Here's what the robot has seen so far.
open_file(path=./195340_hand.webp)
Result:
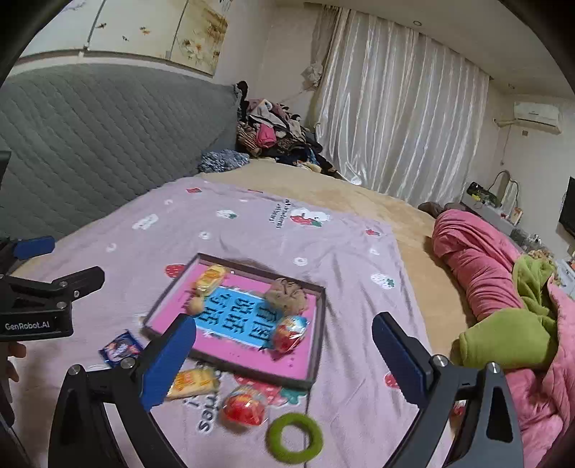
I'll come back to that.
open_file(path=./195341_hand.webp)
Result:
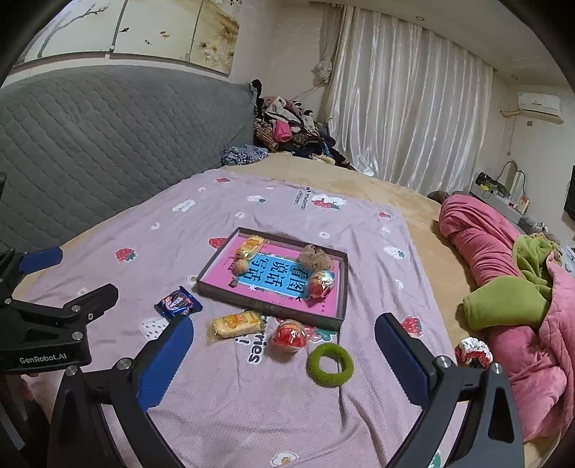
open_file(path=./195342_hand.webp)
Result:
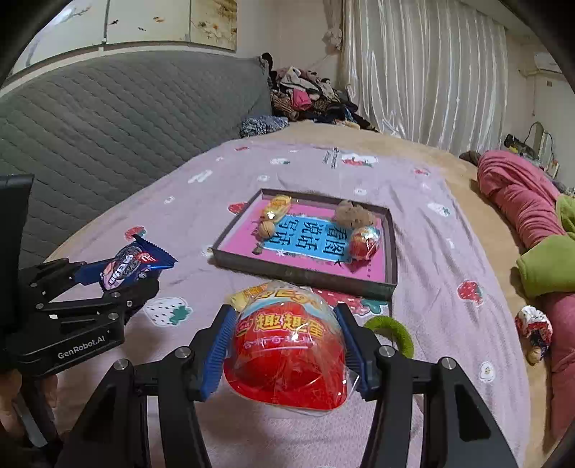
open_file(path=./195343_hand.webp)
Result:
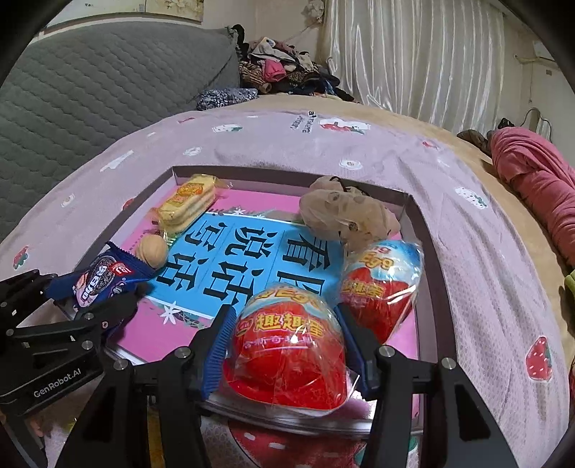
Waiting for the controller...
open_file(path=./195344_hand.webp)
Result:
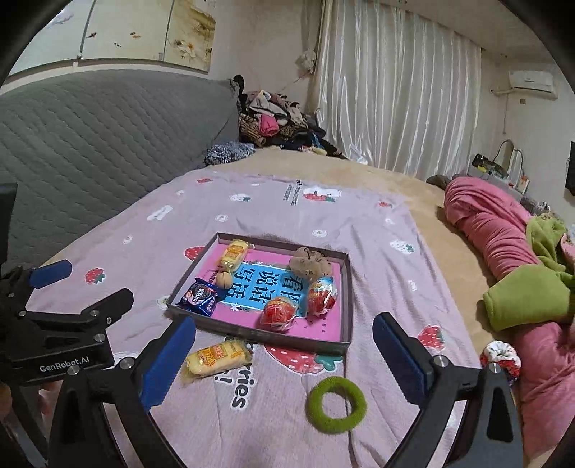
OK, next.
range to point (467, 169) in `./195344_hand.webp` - 6.8 ft
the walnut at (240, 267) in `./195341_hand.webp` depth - 1.6 ft
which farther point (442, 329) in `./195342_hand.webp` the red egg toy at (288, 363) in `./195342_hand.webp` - point (442, 329) in `./195342_hand.webp`
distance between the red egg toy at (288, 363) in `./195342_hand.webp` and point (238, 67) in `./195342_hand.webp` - 5.4 ft
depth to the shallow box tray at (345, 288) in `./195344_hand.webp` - 1.4 ft
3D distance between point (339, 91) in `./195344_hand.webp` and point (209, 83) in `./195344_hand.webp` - 4.9 ft
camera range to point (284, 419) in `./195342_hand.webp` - 0.6 ft
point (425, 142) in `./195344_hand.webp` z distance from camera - 6.8 ft
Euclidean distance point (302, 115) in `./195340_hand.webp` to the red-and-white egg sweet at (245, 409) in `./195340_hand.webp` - 9.0 ft
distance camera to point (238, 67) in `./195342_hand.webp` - 3.5 ft
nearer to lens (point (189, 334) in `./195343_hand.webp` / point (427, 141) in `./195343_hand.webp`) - point (189, 334) in `./195343_hand.webp`
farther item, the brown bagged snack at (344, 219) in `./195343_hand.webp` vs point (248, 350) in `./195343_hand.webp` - the brown bagged snack at (344, 219) in `./195343_hand.webp`
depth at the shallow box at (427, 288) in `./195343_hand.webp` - 0.5 ft
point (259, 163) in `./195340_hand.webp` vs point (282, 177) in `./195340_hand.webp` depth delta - 0.7 ft
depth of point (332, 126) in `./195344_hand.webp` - 7.0 ft
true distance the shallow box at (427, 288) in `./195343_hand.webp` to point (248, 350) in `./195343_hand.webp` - 0.5 ft
